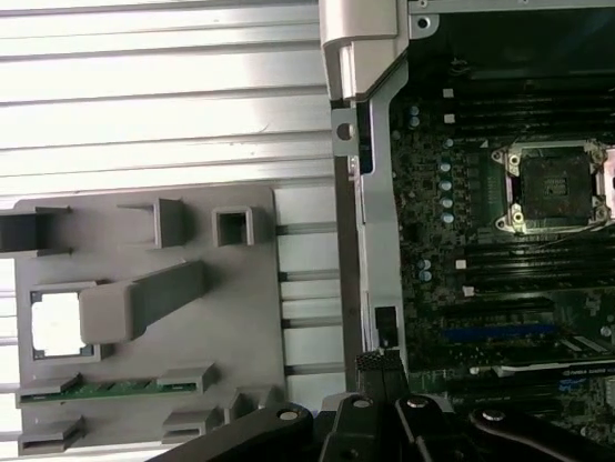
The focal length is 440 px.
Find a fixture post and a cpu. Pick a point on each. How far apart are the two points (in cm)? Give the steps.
Fixture post: pixel (145, 300), depth ≈ 25.1 cm
Cpu: pixel (54, 324), depth ≈ 34.9 cm
Offset in the image plane ≈ 12.7 cm
Depth offset = 34.9 − 25.1 = 9.8 cm
Distance = √(offset in the image plane² + depth offset²) = √(12.7² + 9.8²) = 16.0 cm
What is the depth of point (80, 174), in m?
0.38
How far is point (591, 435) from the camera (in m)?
0.36
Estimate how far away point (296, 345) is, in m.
0.37
